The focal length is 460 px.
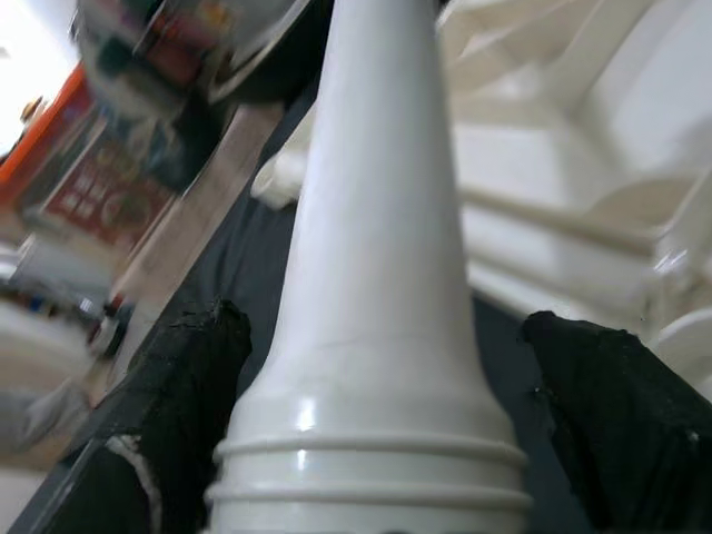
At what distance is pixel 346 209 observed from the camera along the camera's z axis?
86mm

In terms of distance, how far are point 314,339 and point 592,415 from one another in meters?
0.049

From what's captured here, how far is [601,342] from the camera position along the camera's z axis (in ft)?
0.252

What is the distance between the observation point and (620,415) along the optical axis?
0.069m

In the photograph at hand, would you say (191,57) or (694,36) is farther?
(191,57)

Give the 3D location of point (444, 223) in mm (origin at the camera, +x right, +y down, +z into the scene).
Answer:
(16, -8, 84)

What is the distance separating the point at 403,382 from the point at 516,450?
0.063 feet

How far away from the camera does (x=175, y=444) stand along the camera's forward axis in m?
0.063

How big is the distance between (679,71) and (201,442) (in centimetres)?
30.3

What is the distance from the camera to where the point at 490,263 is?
0.255 metres

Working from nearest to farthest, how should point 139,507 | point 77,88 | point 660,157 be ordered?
point 139,507 → point 660,157 → point 77,88

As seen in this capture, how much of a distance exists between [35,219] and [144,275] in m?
0.221

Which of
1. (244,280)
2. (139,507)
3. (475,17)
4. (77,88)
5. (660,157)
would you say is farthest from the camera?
(77,88)

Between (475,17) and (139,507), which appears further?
(475,17)

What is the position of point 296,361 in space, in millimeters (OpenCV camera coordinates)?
(-10, 14, 69)

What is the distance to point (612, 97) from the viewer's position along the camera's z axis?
273mm

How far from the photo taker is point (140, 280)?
95.1 cm

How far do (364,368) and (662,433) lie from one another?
0.041 meters

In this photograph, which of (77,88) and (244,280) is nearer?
(244,280)

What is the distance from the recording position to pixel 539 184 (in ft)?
0.886

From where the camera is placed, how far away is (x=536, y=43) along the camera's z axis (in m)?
0.326

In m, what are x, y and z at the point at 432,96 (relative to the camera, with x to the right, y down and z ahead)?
(0.017, -0.040, 0.105)
